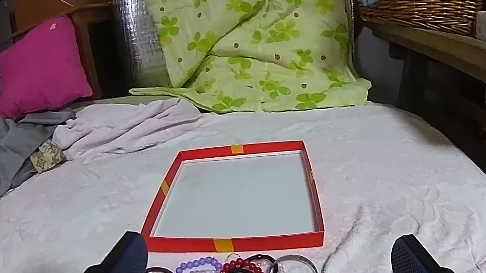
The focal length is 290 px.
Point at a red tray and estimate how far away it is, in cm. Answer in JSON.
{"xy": [234, 245], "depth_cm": 38.6}
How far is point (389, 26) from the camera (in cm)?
85.1
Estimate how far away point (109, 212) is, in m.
0.489
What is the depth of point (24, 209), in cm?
50.7
